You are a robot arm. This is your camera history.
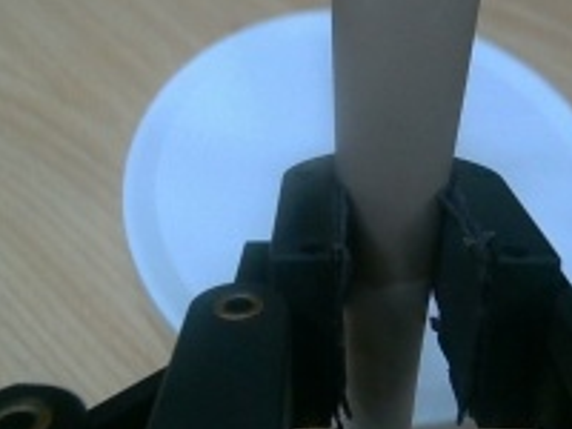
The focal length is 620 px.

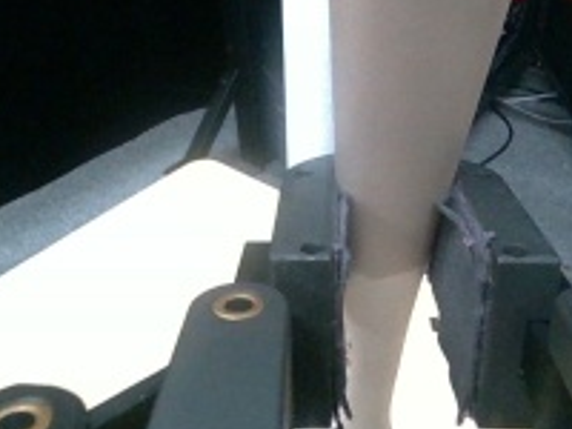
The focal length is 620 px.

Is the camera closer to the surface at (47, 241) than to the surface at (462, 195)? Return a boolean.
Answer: False
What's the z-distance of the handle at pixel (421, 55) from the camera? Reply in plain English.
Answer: The distance between the lens and the handle at pixel (421, 55) is 7 cm.
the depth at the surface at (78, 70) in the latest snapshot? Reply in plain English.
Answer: The surface at (78, 70) in the latest snapshot lies at roughly 148 cm from the camera.
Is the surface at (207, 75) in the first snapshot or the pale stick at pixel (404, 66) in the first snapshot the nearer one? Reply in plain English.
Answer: Of the two, the surface at (207, 75) in the first snapshot and the pale stick at pixel (404, 66) in the first snapshot, the one nearest the camera is the pale stick at pixel (404, 66) in the first snapshot.
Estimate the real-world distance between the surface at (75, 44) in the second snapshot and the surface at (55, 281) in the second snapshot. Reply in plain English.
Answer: The actual distance between the surface at (75, 44) in the second snapshot and the surface at (55, 281) in the second snapshot is close to 103 cm.
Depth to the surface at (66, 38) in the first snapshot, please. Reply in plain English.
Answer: Relative to the camera, the surface at (66, 38) in the first snapshot sits at a depth of 31 cm.
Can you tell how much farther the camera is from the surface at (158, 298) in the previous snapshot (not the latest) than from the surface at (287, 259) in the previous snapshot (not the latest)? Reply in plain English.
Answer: The additional distance from the camera to the surface at (158, 298) in the previous snapshot (not the latest), beyond the surface at (287, 259) in the previous snapshot (not the latest), is 15 cm.
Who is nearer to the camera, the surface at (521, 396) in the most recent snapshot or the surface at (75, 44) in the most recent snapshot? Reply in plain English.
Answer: Comparing the surface at (521, 396) in the most recent snapshot with the surface at (75, 44) in the most recent snapshot, the nearer to the camera is the surface at (521, 396) in the most recent snapshot.
